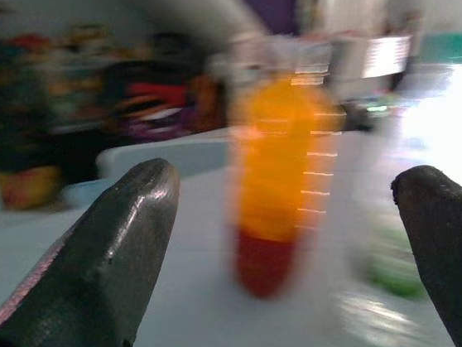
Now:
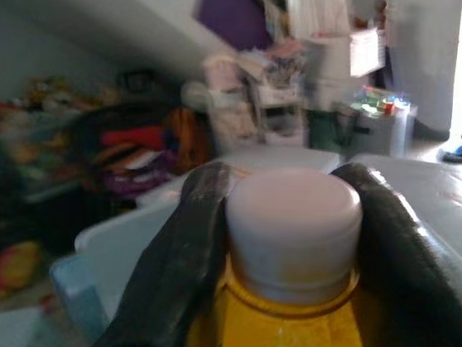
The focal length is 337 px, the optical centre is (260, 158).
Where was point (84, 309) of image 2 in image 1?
hidden
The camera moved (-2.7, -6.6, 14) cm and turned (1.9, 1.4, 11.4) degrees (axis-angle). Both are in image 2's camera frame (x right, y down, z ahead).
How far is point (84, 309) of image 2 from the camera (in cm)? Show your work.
In image 1: hidden, so can't triangulate
Estimated depth ≈ 103.7 cm
